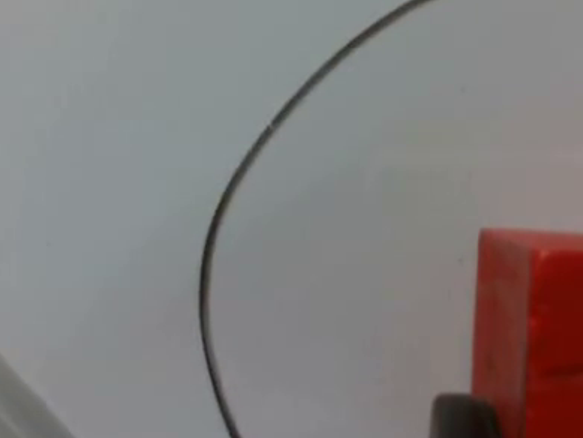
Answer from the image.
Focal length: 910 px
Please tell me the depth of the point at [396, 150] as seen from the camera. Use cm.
14.2 cm from the camera.
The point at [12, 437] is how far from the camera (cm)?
The camera is 14.8 cm from the point at [12, 437].
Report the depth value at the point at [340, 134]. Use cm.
Looks like 14.2 cm.
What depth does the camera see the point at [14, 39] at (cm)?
Around 14.7 cm.
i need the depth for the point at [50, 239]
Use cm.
14.7 cm or so.
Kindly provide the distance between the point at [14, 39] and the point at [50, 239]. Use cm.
Around 3.2 cm.
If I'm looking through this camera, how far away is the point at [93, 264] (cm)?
About 14.6 cm from the camera.
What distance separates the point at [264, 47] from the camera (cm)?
The point at [264, 47] sits about 14.4 cm away.
